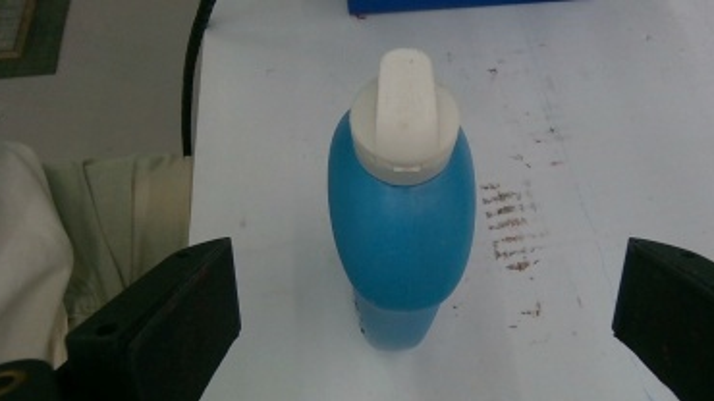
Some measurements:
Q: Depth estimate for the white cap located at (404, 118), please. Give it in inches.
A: 4.5
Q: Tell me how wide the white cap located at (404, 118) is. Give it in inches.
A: 1.2
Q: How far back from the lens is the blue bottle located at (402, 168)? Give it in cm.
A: 12.1
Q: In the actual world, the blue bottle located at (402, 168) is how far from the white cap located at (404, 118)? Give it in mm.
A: 14
